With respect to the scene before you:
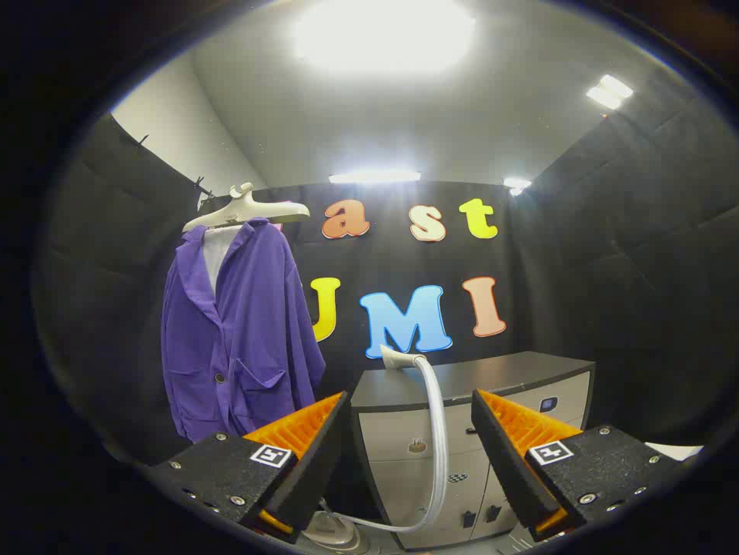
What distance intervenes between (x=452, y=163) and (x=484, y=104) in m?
1.094

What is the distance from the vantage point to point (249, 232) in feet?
1.638

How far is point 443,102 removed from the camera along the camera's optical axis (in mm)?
1717

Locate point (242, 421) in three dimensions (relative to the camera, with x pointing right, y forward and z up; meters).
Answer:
(-0.259, 0.363, -0.304)

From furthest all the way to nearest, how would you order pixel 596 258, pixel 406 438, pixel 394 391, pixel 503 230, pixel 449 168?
1. pixel 449 168
2. pixel 503 230
3. pixel 596 258
4. pixel 394 391
5. pixel 406 438

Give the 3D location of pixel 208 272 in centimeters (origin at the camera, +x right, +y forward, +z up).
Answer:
(-37.9, 50.3, 1.7)

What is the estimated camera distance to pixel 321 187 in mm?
1257

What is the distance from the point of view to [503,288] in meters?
1.015

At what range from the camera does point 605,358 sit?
0.547m

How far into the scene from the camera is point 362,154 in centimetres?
262.0

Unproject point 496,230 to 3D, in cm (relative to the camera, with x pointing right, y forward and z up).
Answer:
(62.3, 112.1, 27.4)

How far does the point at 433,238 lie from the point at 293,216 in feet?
2.380

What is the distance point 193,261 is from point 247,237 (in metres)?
0.154

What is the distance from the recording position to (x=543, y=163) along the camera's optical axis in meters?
2.356

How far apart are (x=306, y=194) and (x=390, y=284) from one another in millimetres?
703

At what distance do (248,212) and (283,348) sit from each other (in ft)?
1.270

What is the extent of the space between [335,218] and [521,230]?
921mm

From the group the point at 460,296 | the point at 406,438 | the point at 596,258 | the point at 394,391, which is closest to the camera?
the point at 406,438

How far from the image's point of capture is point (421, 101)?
1.732 m

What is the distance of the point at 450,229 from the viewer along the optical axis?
1.141m

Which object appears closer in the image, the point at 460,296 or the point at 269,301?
the point at 269,301

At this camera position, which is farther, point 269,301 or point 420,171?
point 420,171

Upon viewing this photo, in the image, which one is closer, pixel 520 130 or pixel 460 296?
pixel 460 296
